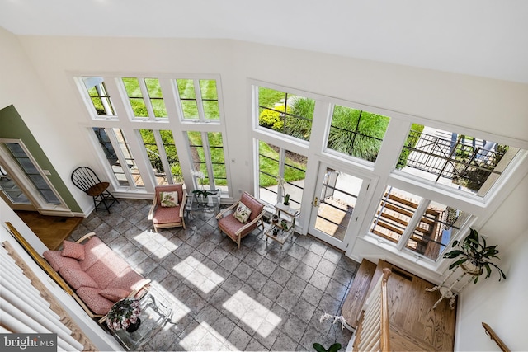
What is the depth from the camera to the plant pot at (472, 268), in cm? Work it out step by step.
Opposite edges: (460, 266), (482, 272)
Actual size parallel to the image plane: about 33.9 cm
Apparent size = sqrt((482 - 460)^2 + (272 - 266)^2) = 23 px
Focal length: about 270 px
Depth = focal length * actual size / apparent size = 270 * 33.9 / 23 = 398.0 cm
